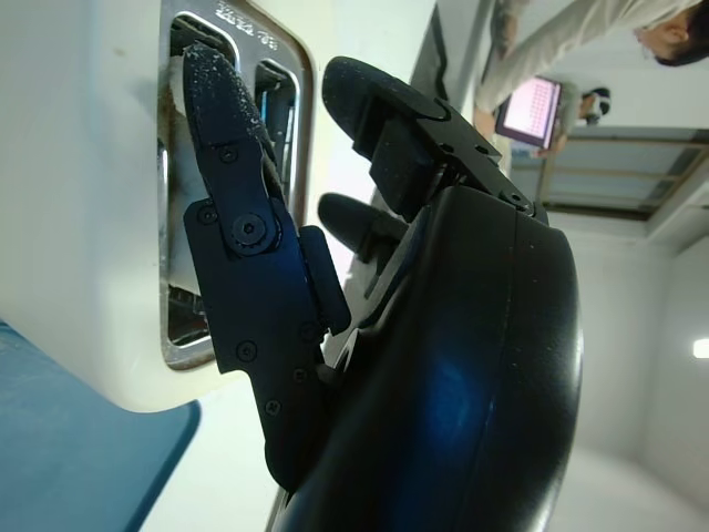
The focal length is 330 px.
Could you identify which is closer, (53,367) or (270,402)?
(270,402)

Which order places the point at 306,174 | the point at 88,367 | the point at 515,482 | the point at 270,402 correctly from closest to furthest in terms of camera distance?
the point at 515,482 < the point at 270,402 < the point at 88,367 < the point at 306,174

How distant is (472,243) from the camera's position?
65mm

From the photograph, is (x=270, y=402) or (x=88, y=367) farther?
(x=88, y=367)

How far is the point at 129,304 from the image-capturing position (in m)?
0.116

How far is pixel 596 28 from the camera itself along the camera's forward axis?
869 millimetres

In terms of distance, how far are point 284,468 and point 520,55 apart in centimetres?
126.6

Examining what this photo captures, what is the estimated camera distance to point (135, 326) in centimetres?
12.0

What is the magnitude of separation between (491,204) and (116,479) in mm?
394

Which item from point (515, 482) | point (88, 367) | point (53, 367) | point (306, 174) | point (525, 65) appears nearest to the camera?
point (515, 482)

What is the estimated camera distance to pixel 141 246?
0.116m

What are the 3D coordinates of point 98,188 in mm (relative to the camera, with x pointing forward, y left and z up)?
(102, 75, 22)

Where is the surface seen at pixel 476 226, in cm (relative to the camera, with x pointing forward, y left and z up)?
(6.8, -2.8, 0.7)

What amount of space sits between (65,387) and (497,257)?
319 millimetres

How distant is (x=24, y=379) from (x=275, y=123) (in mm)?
248

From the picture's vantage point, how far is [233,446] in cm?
44.1

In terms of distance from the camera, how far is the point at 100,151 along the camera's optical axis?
0.328 feet

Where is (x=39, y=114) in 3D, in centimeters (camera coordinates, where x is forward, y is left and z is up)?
(10.5, 9.8, 4.7)

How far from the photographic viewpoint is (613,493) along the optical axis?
2.848 metres

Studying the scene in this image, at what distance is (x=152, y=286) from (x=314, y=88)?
13.2 cm

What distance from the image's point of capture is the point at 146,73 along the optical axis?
0.347ft

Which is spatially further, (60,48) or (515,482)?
(60,48)

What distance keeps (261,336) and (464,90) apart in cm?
121.5
